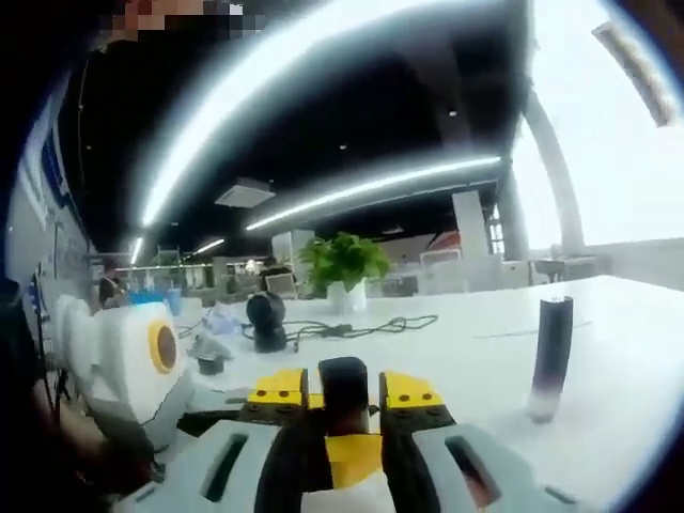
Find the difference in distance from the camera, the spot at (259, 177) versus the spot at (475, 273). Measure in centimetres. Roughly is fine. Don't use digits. Two hundred seven centimetres
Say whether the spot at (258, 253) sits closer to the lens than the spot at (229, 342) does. No
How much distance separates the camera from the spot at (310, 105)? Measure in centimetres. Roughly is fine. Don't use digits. Two hundred one centimetres
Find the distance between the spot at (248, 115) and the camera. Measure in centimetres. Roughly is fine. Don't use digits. One hundred ninety-five centimetres
